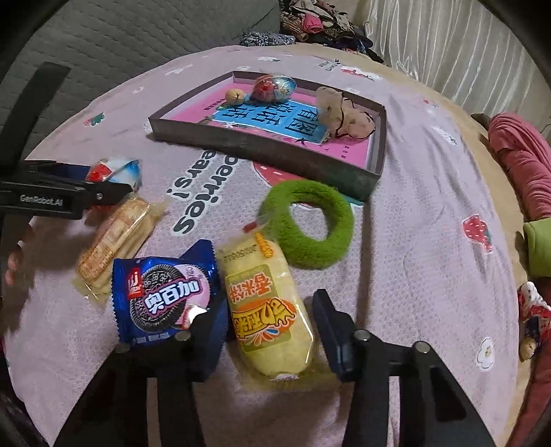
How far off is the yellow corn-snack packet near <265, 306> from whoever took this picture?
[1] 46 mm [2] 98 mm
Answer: 2
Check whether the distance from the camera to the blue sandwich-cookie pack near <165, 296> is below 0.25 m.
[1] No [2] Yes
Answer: 2
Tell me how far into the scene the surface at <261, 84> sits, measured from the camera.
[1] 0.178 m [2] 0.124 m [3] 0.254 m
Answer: 3
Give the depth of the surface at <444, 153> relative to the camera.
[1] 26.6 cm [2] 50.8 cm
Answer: 1
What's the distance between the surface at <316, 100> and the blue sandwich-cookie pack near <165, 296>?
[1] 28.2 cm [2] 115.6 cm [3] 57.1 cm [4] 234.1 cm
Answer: 1
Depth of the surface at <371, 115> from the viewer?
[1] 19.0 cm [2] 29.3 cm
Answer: 2
